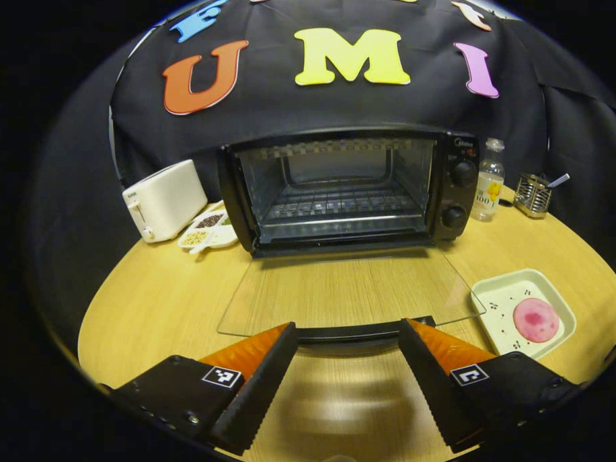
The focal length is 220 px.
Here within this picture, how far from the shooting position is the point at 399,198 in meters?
0.315

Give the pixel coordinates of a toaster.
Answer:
(165, 199)

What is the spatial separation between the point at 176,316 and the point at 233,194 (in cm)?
20.3

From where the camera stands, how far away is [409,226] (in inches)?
10.58

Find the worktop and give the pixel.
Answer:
(150, 304)

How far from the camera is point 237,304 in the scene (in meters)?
0.245

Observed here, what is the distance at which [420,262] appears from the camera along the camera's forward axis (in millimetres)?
253

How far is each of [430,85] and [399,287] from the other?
637 millimetres

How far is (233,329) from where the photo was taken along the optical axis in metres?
0.212

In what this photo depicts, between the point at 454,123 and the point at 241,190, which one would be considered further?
the point at 454,123

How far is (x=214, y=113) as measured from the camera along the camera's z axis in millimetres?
479

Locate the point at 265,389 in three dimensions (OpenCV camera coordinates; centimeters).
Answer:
(-2.6, 8.7, 7.7)

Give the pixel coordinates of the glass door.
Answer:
(352,288)

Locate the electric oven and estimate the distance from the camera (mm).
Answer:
(348, 187), 398 mm

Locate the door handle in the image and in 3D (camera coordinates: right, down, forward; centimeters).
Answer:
(352, 334), at (3.1, 9.2, 14.8)

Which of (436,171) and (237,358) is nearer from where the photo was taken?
(237,358)

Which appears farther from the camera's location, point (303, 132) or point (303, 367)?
point (303, 132)

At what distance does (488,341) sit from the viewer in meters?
0.126

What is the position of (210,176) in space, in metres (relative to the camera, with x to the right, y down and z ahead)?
(-0.290, -0.177, 0.565)

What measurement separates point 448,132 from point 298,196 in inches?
10.84

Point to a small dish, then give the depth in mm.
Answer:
(206, 225), 425 mm

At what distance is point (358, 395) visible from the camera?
126 mm

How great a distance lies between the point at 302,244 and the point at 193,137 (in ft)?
1.709
